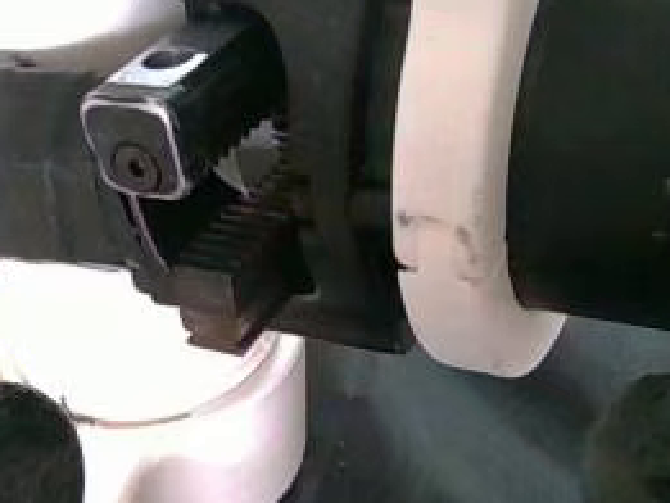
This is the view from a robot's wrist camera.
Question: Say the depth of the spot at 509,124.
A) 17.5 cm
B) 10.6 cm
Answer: B) 10.6 cm

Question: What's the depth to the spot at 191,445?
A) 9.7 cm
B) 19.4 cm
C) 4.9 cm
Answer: B) 19.4 cm

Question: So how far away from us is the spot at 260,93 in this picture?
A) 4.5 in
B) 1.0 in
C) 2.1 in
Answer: A) 4.5 in

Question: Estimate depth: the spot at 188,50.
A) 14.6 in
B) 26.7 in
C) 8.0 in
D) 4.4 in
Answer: D) 4.4 in

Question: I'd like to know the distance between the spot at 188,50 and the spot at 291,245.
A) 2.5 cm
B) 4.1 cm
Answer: A) 2.5 cm

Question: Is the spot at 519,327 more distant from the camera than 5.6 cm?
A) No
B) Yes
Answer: B) Yes

